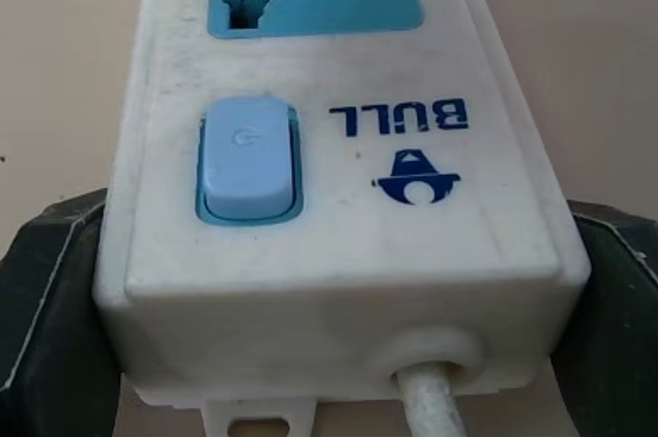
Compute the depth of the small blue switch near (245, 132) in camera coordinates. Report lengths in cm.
8.0
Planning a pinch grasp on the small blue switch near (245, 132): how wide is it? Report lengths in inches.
0.4
